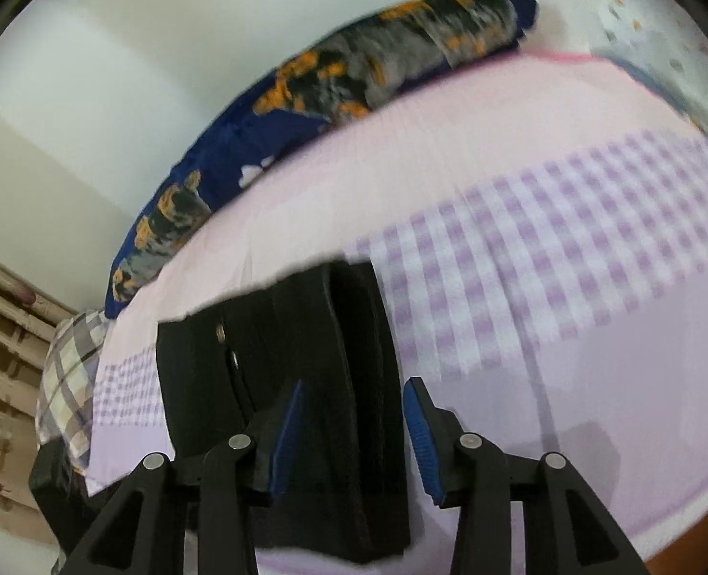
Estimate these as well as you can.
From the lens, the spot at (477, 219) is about 21cm away.
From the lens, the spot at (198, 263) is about 43cm away.
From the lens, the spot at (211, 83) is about 40cm away.
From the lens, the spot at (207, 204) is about 46cm away.
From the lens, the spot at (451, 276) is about 20cm away.
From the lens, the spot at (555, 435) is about 12cm away.
